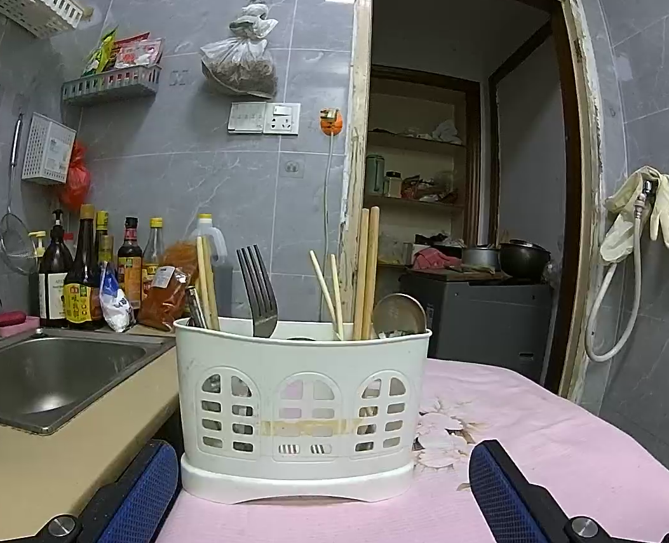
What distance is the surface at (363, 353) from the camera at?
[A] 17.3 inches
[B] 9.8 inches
[B]
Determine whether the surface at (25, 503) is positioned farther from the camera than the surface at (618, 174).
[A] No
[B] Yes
[A]
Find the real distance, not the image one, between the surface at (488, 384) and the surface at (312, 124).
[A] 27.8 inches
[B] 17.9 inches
[A]
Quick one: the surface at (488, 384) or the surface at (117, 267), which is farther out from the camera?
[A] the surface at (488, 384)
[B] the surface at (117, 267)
[B]
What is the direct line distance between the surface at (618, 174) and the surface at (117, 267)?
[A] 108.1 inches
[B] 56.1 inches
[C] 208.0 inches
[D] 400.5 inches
[B]
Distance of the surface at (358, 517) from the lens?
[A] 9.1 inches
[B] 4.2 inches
[A]
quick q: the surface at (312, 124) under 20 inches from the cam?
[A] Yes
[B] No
[B]
